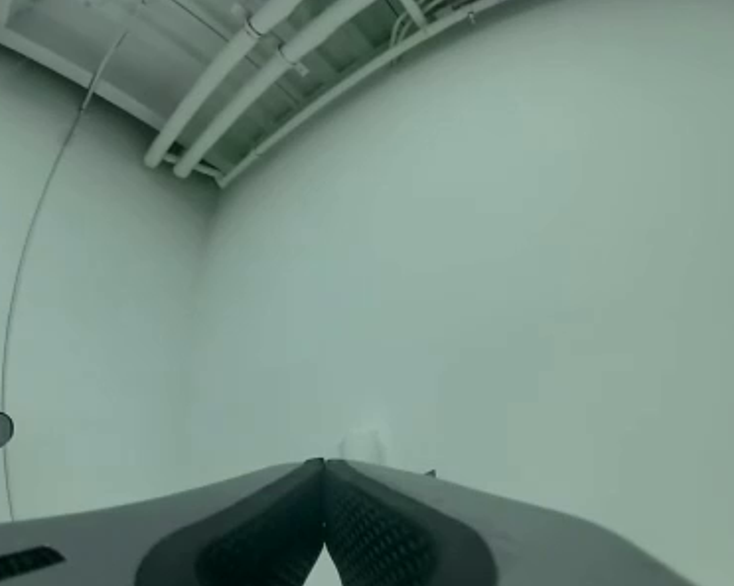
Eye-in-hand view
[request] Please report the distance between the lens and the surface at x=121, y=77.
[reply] 117.6 cm.
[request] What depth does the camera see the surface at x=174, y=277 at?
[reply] 143.3 cm.
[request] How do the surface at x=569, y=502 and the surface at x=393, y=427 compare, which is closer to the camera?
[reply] The surface at x=569, y=502.
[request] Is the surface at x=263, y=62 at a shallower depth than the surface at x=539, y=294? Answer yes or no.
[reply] No.
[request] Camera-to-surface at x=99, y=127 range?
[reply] 120.6 cm.
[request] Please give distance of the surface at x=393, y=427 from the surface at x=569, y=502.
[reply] 39.1 cm.
